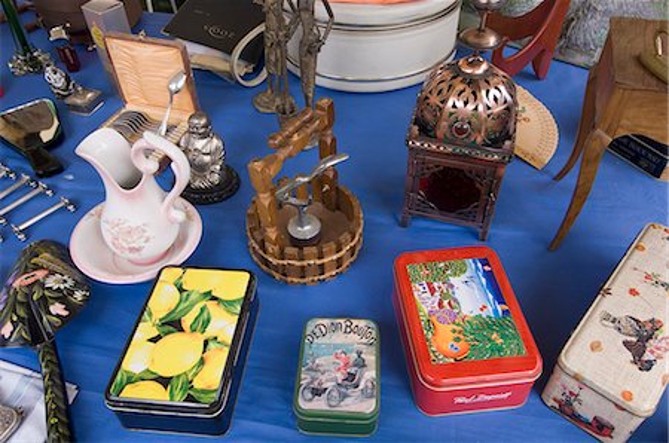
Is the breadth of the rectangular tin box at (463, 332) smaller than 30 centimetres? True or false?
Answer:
true
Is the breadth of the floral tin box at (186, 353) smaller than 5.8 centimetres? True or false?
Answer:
false
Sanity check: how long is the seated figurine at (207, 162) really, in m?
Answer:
approximately 0.116 metres
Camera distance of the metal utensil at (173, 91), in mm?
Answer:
approximately 975 millimetres
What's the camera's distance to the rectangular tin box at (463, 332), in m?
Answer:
approximately 0.854 metres
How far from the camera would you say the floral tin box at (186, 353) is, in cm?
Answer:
approximately 84.0 centimetres
